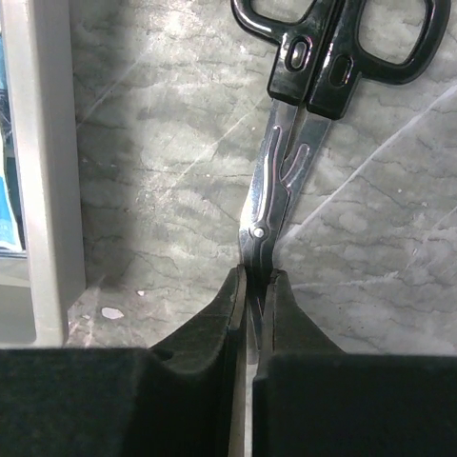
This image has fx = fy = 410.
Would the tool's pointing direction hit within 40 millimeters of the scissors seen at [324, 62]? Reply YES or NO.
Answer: NO
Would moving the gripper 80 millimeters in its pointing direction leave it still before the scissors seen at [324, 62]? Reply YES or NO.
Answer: NO
